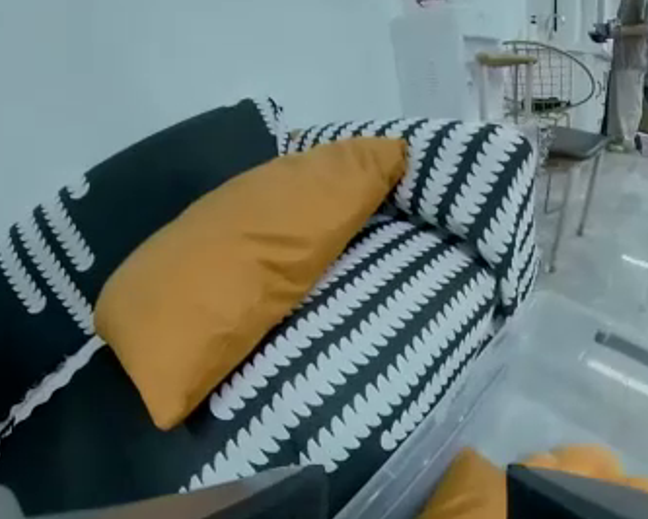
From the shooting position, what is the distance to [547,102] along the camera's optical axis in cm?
105.3

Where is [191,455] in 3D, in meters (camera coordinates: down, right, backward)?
(0.201, -0.156, -0.275)

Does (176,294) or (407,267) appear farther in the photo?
(407,267)

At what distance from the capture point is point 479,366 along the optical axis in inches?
14.08

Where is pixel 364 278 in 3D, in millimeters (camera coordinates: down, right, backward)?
(28, 58, -427)

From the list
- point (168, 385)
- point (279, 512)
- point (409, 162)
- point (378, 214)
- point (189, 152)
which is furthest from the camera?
point (189, 152)

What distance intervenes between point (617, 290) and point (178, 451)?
3.918ft

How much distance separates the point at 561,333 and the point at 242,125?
0.832 metres

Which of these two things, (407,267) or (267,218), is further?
(407,267)

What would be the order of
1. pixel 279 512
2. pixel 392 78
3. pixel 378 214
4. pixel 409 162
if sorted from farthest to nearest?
pixel 392 78 > pixel 378 214 > pixel 409 162 > pixel 279 512

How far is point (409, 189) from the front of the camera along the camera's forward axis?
0.493 metres

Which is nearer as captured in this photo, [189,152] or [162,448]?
[162,448]

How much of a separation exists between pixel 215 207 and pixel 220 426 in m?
0.289

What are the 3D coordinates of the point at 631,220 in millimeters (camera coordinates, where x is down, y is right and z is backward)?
(-279, 1414, -933)

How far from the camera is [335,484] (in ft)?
0.857

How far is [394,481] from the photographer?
0.271 meters

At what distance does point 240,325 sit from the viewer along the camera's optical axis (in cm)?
31.4

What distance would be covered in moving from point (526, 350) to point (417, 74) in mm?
993

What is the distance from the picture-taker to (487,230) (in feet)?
1.237

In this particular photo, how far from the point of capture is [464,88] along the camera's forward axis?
85.9cm

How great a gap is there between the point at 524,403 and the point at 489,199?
1.236 ft

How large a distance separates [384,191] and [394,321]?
0.716ft

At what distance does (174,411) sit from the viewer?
0.243 meters
